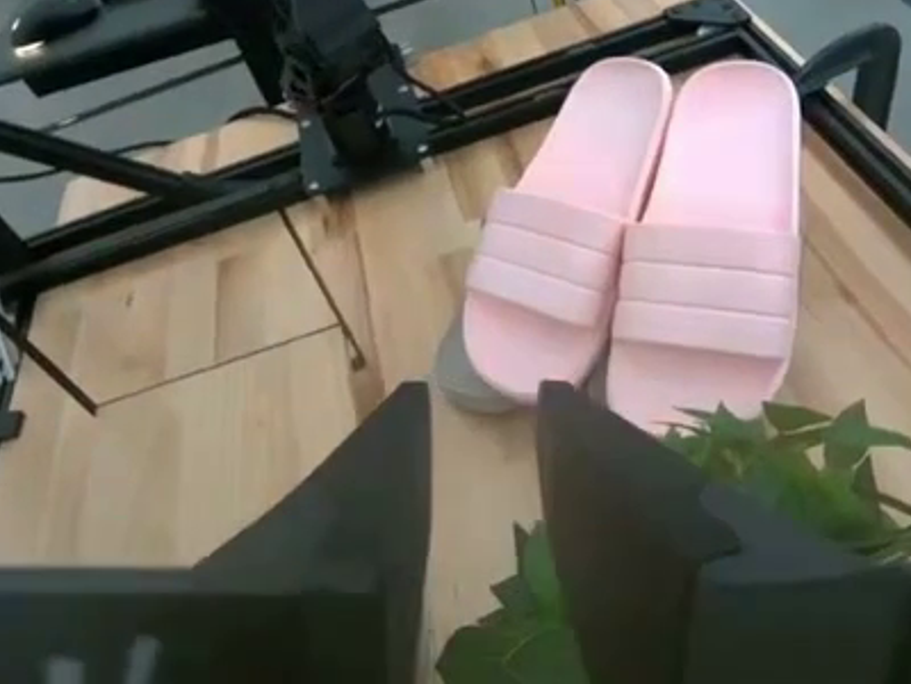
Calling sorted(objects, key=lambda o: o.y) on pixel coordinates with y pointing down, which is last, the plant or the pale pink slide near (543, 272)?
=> The plant
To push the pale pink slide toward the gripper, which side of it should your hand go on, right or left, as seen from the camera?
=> Right
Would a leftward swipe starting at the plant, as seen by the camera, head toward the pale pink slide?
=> Yes
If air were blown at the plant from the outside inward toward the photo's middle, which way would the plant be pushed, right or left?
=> Left
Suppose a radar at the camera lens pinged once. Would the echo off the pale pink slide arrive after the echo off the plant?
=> Yes
